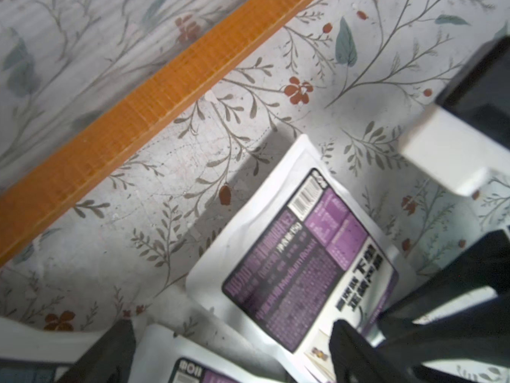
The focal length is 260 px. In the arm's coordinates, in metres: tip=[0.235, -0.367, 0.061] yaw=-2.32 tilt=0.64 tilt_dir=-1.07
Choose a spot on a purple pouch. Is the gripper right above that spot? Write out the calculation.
Purple pouch: at (296, 260)
Going straight down, the gripper lands at: (213, 302)
Gap right in the image ≈ 0.046 m
Gap up in the image ≈ 0.018 m
Image right, in the arm's axes = (cos(yaw), sin(yaw)) = (cos(-2.32), sin(-2.32)) = (-0.681, -0.732)
Image up, in the arm's axes = (-sin(yaw), cos(yaw)) = (0.732, -0.681)
Move = gap right × image right + gap up × image up = 0.046 × (-0.681, -0.732) + 0.018 × (0.732, -0.681) = (-0.018, -0.046) m
New position = tip + move = (0.235, -0.367) + (-0.018, -0.046) = (0.217, -0.413) m
Length of the move = √((-0.018)² + (-0.046)²) = 0.049 m
Lined up (within 0.02 m)? 0.049 ≥ 0.02, so no
